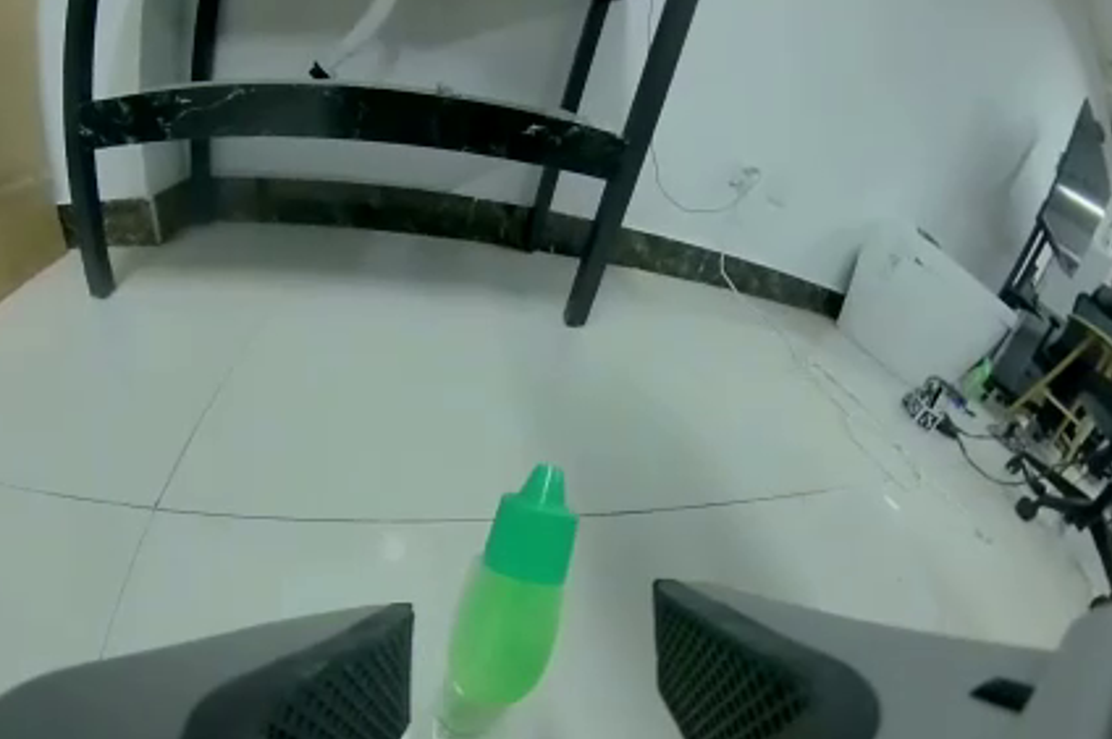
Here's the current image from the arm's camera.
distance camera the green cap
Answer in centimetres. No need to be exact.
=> Somewhere near 12 centimeters.
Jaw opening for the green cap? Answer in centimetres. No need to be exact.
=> Somewhere near 3 centimeters.
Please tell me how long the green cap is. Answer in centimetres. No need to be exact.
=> Estimated 4 centimeters.
